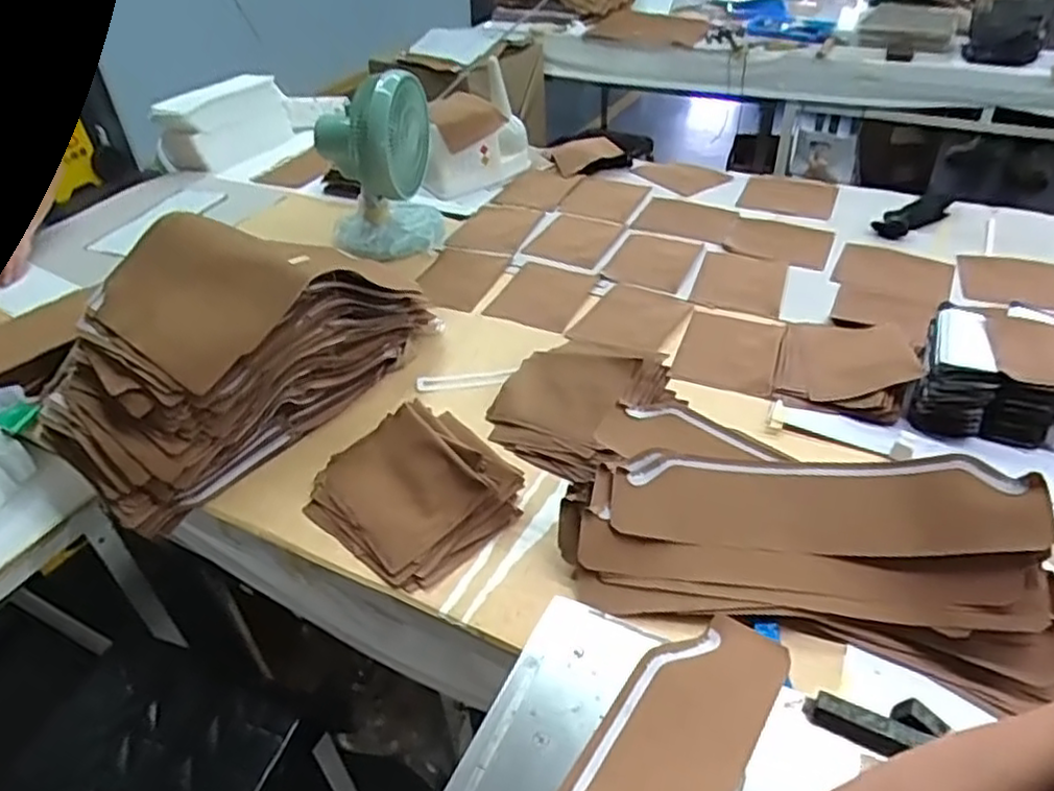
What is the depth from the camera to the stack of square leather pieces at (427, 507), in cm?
83.6
